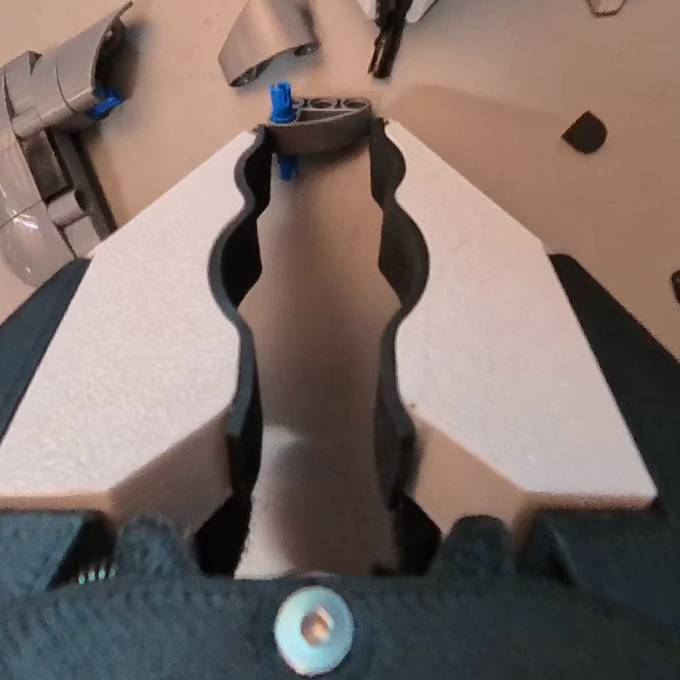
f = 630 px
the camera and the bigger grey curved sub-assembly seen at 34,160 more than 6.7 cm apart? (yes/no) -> yes
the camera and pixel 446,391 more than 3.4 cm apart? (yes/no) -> yes
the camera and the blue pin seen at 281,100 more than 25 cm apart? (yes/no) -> no
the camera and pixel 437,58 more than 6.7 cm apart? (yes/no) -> yes
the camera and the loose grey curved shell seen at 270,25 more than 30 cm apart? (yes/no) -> no
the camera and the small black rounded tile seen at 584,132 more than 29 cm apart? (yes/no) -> no
